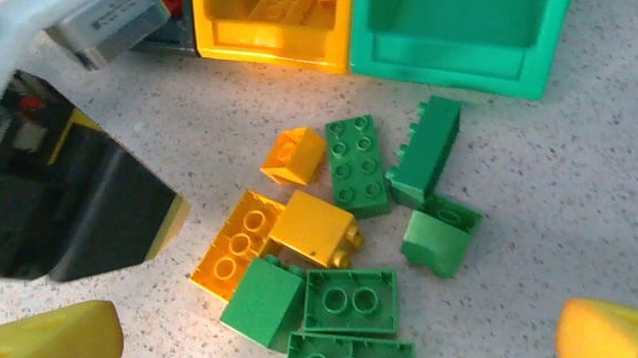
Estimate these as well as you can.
quick depth q: does the yellow container located at (257, 10) need to go farther from the cam or closer to the cam to get to the green brick located at (347, 301)?
Closer.
Should the yellow container located at (257, 10) go left or right, in this view, to end up in line with the gripper?
Right.
Measured directly from the gripper's fingertips, is the yellow lego located at (312, 228) more than 60 millimeters away?
Yes.
If the robot picked up the yellow container located at (257, 10), which way would it have to carry it in the image to reach the green brick located at (347, 301), down or up?
Down.
